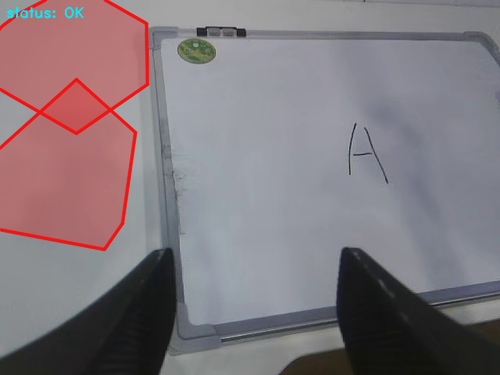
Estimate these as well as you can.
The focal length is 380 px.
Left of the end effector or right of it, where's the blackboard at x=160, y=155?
Easy: left.

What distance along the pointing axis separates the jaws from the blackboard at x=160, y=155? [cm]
Roughly 32.6 cm.

